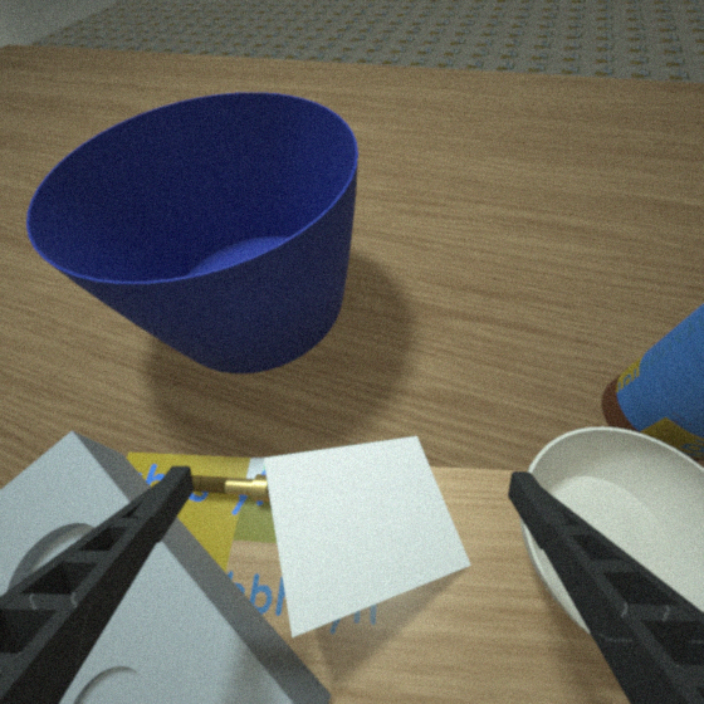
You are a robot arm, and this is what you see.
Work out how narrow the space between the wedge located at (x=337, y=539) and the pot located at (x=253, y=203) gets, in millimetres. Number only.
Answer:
60
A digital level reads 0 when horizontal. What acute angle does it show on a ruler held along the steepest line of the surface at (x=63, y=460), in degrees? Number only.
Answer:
0
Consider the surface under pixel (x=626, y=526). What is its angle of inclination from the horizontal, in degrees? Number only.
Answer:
0
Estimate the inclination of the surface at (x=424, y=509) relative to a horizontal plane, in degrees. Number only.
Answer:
28
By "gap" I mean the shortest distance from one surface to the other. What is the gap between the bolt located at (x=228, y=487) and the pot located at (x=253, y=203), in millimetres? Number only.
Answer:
60
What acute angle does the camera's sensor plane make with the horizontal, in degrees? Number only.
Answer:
33
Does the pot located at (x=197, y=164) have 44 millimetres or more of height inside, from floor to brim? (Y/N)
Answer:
Y
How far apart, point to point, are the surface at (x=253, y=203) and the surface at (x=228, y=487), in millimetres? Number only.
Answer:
200
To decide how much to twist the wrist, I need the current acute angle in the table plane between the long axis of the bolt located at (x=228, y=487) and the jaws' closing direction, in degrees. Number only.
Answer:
3
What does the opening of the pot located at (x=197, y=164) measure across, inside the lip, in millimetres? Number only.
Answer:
154
